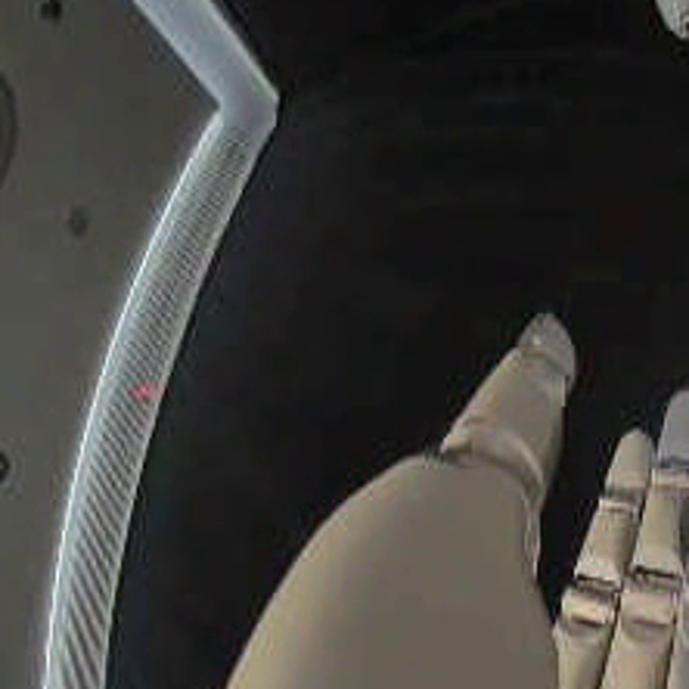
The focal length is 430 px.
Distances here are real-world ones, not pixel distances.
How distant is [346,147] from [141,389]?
0.87 meters

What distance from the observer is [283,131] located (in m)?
1.72

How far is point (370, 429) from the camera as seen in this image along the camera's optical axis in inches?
31.14

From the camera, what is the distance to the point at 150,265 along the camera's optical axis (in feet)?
5.07

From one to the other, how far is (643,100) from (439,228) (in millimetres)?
494

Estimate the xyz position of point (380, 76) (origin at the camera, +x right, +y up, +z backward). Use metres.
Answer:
(0.071, 0.736, -1.423)

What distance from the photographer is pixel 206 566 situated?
97.1 centimetres

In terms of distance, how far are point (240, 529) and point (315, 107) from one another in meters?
1.26

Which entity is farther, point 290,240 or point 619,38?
point 290,240

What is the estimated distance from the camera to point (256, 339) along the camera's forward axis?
117.8 cm

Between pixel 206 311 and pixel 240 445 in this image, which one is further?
pixel 206 311

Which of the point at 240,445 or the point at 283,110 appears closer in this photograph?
the point at 240,445

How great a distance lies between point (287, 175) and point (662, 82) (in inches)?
44.72

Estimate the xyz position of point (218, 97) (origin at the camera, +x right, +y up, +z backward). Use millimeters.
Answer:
(-583, 860, -1842)

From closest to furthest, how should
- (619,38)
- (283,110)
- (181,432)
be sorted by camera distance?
1. (619,38)
2. (181,432)
3. (283,110)

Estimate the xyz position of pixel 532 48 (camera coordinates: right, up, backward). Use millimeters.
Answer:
(431, 672, -1019)

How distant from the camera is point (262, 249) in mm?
1368

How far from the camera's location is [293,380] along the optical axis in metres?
1.00

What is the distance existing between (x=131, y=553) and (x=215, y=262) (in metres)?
0.82

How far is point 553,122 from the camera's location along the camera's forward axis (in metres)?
0.84

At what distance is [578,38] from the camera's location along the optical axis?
0.94 m

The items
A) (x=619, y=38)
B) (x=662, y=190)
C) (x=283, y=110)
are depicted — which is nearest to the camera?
(x=662, y=190)

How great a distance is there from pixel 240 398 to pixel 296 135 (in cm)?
88.4
